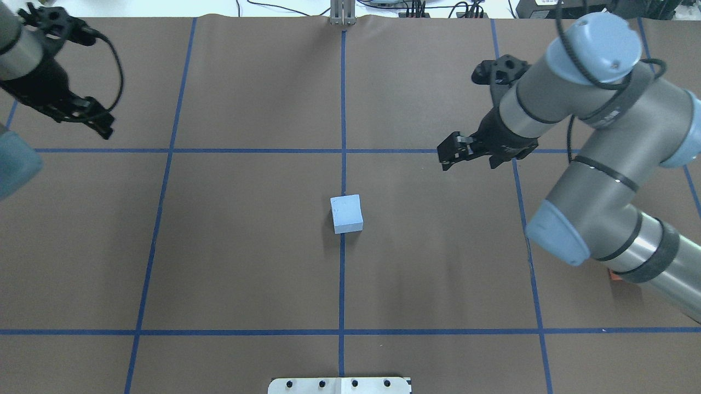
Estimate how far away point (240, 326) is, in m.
0.760
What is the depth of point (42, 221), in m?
0.824
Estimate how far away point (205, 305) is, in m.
0.770
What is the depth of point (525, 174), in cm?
88.5
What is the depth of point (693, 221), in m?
0.850
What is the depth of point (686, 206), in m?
0.860
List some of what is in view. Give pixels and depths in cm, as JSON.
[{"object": "aluminium frame post", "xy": [342, 12], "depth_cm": 98.9}]
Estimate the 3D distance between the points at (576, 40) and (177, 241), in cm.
78.3
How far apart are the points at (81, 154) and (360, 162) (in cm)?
64.8
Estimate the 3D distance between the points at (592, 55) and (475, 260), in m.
0.519
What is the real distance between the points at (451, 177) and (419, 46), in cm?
38.2
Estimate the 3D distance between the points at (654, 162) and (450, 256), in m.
0.454
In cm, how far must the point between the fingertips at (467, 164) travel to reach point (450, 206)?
18.8
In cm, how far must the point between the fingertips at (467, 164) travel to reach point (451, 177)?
19.7
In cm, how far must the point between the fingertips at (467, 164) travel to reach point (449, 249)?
21.8
